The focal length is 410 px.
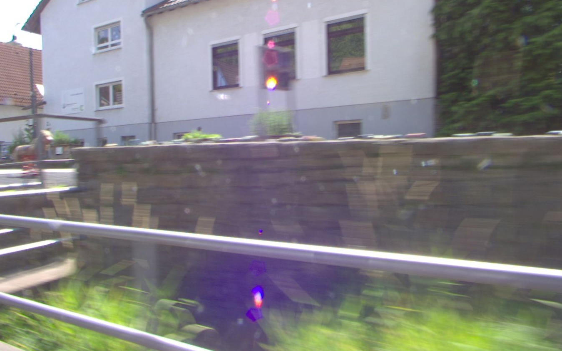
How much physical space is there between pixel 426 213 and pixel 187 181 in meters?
2.36

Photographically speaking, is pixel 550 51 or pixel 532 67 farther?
pixel 532 67

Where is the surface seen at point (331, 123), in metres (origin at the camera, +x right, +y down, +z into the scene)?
(1.71, -1.73, 14.07)

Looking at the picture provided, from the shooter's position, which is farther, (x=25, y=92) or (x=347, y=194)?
(x=25, y=92)

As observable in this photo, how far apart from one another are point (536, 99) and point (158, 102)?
1417cm

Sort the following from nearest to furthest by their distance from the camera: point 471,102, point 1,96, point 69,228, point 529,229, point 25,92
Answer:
point 529,229 → point 69,228 → point 471,102 → point 1,96 → point 25,92

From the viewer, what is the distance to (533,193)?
13.0 ft

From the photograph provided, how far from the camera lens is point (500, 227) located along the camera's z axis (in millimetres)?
3969

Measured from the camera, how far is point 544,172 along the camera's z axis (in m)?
3.94

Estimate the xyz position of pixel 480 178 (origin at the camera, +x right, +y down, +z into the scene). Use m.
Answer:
(1.86, 0.02, 3.94)

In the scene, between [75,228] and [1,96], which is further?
[1,96]

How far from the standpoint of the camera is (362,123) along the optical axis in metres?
13.5

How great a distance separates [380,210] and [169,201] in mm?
2126

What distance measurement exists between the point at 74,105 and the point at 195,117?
7.90 meters

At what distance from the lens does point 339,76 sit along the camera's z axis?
13829 mm

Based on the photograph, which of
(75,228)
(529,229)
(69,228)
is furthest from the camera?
(69,228)

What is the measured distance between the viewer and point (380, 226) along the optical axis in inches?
157

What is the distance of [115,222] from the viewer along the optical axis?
4.23m

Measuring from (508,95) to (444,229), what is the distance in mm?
8299

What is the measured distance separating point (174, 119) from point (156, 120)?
3.74ft

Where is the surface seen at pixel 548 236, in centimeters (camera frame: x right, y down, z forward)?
(248, 55, 395)

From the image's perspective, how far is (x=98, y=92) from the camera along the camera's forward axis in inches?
778

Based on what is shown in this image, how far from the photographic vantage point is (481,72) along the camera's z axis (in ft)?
36.5
